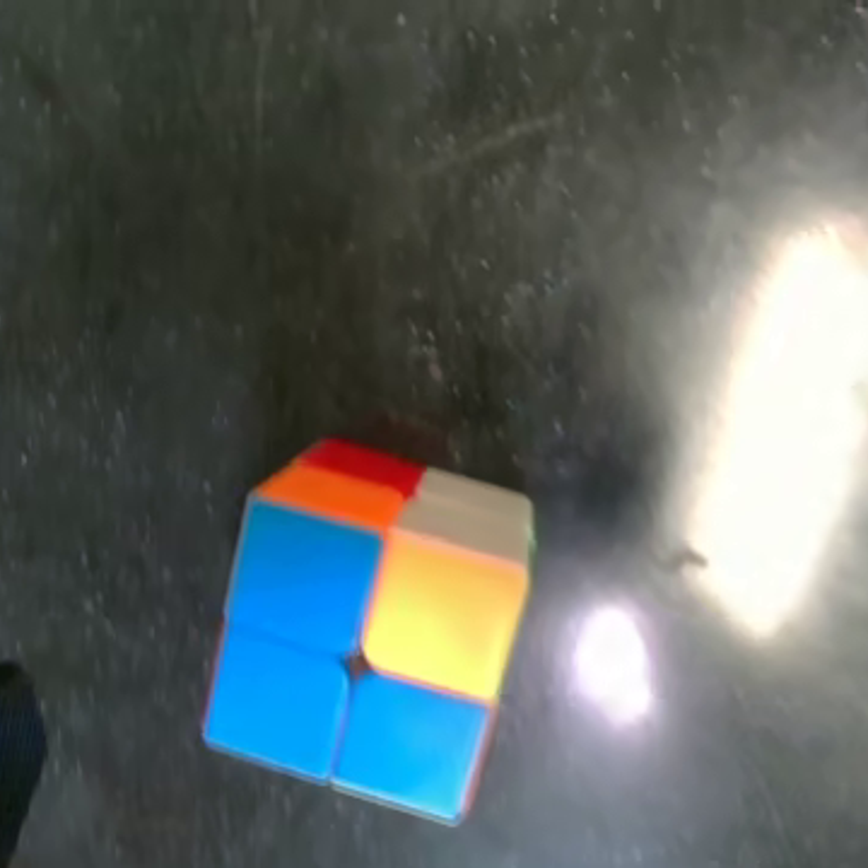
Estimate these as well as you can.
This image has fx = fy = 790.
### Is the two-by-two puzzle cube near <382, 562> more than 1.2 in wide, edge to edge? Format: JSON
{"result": true}

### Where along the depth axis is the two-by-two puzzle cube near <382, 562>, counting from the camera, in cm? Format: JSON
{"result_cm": 13.8}

